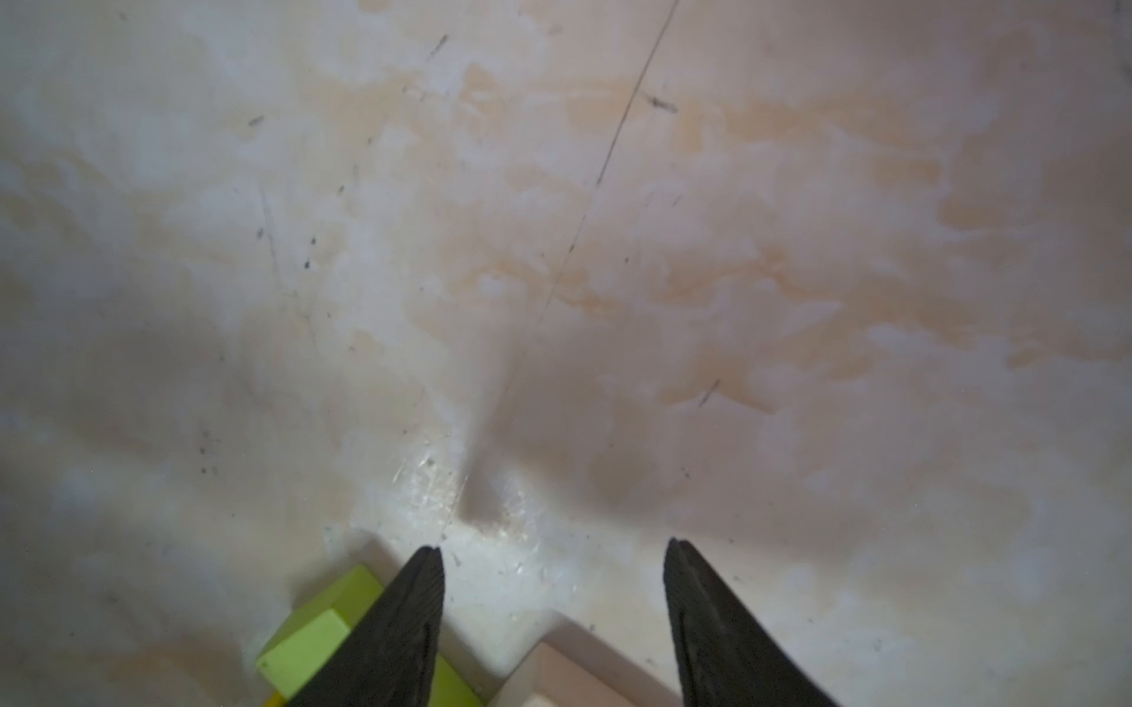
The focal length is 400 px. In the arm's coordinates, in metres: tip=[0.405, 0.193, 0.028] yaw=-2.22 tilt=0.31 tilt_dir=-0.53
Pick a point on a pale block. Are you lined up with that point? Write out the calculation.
Pale block: at (551, 680)
Where the gripper would land: (556, 527)
Gap right in the image: about -0.001 m
Gap up in the image: about -0.036 m
Image right, in the arm's axes = (cos(yaw), sin(yaw)) = (cos(-2.22), sin(-2.22)) = (-0.605, -0.797)
Image up, in the arm's axes = (-sin(yaw), cos(yaw)) = (0.797, -0.605)
Move = gap right * image right + gap up * image up = -0.001 * (-0.605, -0.797) + (-0.036) * (0.797, -0.605) = (-0.028, 0.023) m
Goal = tip + move = (0.405, 0.193) + (-0.028, 0.023) = (0.377, 0.216) m
Length of the move = sqrt((-0.028)^2 + 0.023^2) = 0.036 m
Lined up (within 0.02 m)? 0.036 >= 0.02, so no
